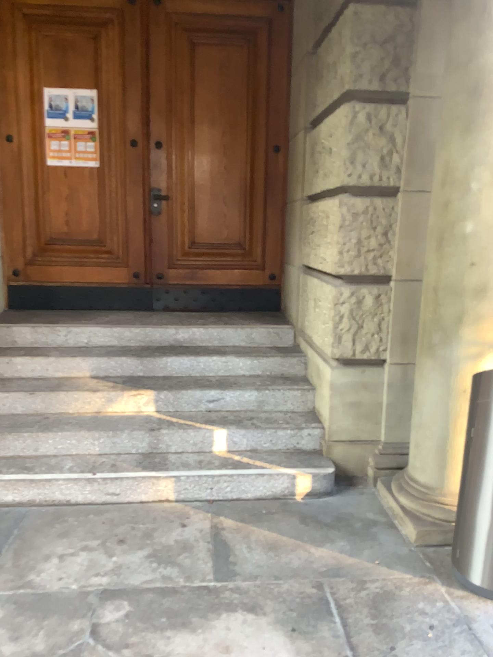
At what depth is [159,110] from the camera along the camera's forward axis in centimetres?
451

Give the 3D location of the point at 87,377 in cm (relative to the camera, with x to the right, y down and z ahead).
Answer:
(-111, 39, 375)

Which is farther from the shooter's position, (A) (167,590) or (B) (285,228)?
(B) (285,228)

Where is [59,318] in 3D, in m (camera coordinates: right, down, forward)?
(-1.53, -0.02, 4.40)

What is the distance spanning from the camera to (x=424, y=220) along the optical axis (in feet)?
10.2

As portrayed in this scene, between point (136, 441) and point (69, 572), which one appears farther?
point (136, 441)

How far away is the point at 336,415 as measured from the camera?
11.1 feet

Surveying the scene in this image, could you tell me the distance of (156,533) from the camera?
8.86 ft

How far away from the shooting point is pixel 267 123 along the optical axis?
4.60 metres

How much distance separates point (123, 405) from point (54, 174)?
2.20 metres

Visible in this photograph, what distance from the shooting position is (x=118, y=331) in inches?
168

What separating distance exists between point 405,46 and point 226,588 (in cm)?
293

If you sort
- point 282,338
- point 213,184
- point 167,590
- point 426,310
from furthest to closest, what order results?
point 213,184 > point 282,338 > point 426,310 > point 167,590

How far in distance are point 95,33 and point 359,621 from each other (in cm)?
450

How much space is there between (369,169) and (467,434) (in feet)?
5.24

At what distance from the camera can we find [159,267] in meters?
4.75

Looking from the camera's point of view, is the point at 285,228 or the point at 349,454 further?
the point at 285,228

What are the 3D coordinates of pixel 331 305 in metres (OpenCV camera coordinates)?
(0.53, -0.10, 3.30)

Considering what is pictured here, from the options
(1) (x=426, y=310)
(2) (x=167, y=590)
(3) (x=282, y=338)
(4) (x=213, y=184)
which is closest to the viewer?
(2) (x=167, y=590)

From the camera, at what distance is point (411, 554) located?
2.59m

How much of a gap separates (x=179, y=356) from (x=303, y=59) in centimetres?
248

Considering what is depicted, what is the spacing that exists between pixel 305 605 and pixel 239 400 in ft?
5.32

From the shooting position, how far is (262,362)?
3.96 metres
